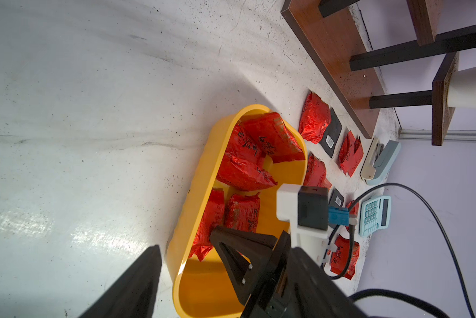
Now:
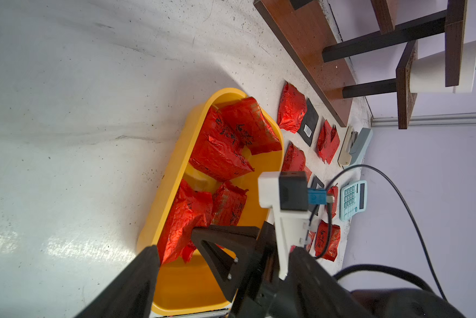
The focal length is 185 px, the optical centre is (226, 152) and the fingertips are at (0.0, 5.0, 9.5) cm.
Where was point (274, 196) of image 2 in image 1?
[292, 211]
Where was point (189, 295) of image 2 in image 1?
[213, 303]
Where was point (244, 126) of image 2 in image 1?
[266, 138]
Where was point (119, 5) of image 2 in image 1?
[152, 17]
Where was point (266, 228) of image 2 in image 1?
[283, 240]
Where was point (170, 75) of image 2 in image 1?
[195, 84]
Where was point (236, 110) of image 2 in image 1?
[258, 123]
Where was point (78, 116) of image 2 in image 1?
[109, 123]
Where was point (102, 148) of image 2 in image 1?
[129, 153]
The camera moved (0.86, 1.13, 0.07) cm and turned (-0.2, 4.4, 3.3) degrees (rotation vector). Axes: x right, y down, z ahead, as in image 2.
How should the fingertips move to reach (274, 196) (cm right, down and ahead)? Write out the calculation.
In image 1: (292, 211)
Lens distortion: small, but non-square pixels can throw off triangulation
Depth by eye ≈ 17.4 cm
Right of the camera ≈ 4.5 cm
Down from the camera ≈ 3.8 cm
From the fingertips = (right, down, depth) − fingertips = (4.5, 3.8, 17.4) − (0.0, 5.0, 9.5) = (4.5, -1.2, 7.9) cm
Would the fingertips close on that exact spot? no
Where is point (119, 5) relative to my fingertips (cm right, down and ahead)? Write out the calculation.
In image 1: (152, 17)
Lens distortion: small
Corrected for the turn = (152, 17) rotated by (0.2, -4.4, -3.3) degrees = (127, 16)
Shift in y = 16 − 5 = 11 px
Pixels from centre = 16 − 152 = -136 px
Depth = (focal length × move down − pixels from centre × move ahead) / shift = (185 × 1.13 − (-136) × 0.07) / 11 = (209.05 − (-9.52)) / 11 = 218.57 / 11 = 19.9 cm
Right of the camera ≈ -11.5 cm
Down from the camera ≈ -15.0 cm
From the fingertips = (right, down, depth) − fingertips = (-11.5, -15.0, 19.9) − (0.0, 5.0, 9.5) = (-11.5, -20.0, 10.4) cm
Would the fingertips close on that exact spot? no
